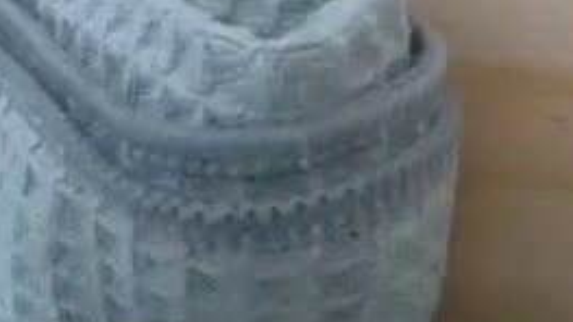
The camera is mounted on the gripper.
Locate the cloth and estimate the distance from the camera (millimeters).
(175, 231), 92 mm
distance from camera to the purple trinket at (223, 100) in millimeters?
purple trinket not found
